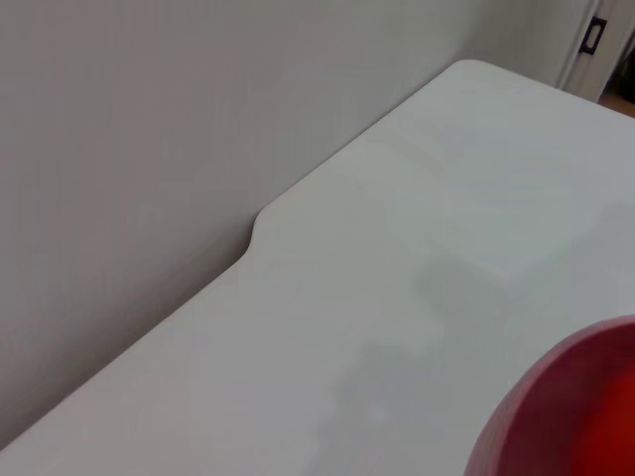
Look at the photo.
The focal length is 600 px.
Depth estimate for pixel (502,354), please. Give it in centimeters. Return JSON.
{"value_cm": 39.2}
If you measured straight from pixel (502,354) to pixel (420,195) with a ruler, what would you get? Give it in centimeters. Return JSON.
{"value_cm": 16.5}
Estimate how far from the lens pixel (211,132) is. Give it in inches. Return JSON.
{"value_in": 15.1}
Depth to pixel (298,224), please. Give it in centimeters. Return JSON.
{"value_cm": 47.2}
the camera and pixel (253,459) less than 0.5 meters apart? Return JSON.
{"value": true}
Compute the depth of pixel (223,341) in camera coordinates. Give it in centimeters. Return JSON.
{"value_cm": 38.4}
